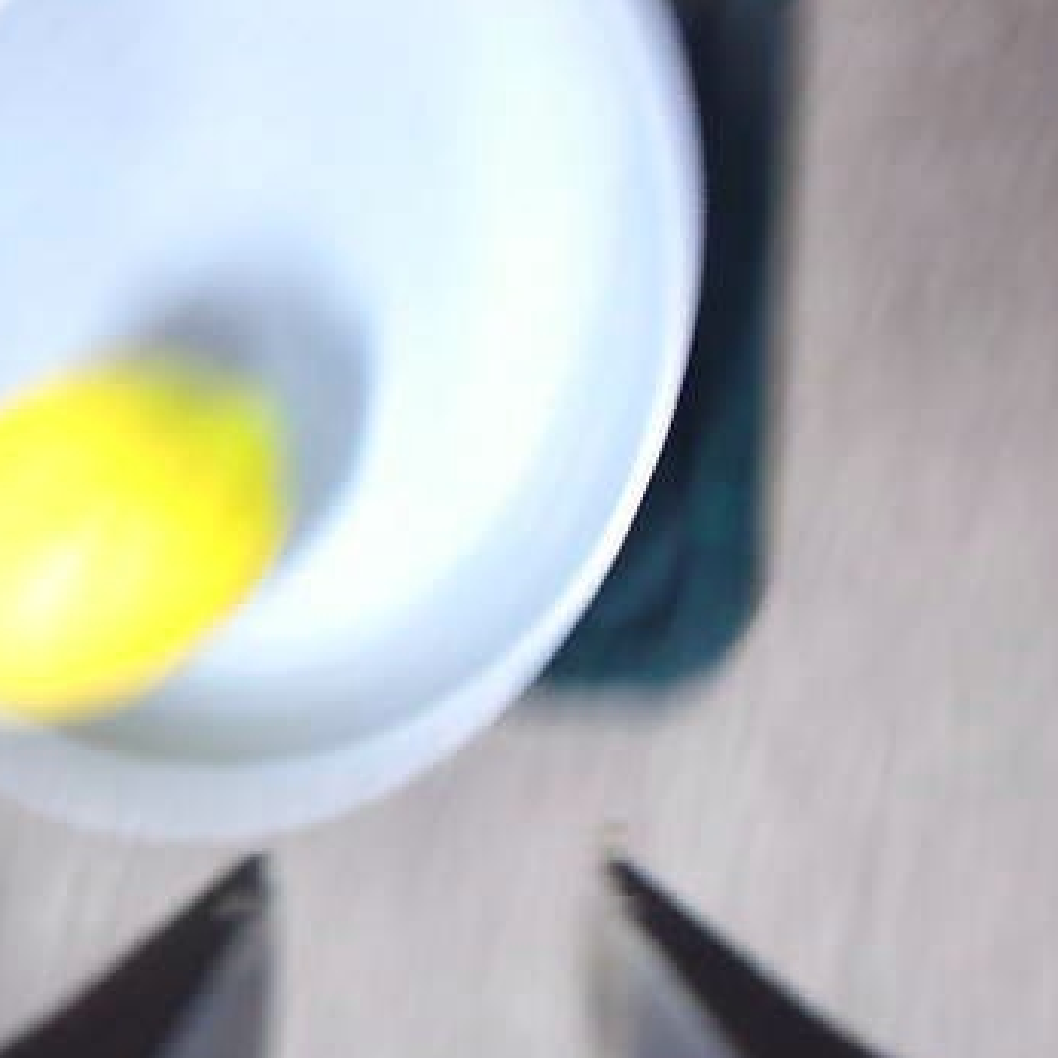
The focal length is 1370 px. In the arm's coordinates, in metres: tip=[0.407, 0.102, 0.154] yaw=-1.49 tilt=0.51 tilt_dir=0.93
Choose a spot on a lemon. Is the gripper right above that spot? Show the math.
Lemon: pixel (99, 519)
Where the gripper would land: (725, 759)
Offset right in the image: about -0.090 m
Offset up in the image: about 0.041 m
Image right, in the arm's axes = (cos(yaw), sin(yaw)) = (cos(-1.49), sin(-1.49)) = (0.081, -0.997)
Image up, in the arm's axes = (-sin(yaw), cos(yaw)) = (0.997, 0.081)
Move = offset right * image right + offset up * image up = -0.090 * (0.081, -0.997) + 0.041 * (0.997, 0.081) = (0.034, 0.093) m
Target = tip + move = (0.407, 0.102) + (0.034, 0.093) = (0.441, 0.195) m
Length of the move = sqrt(0.034^2 + 0.093^2) = 0.099 m
Lined up (within 0.02 m)? 0.099 >= 0.02, so no
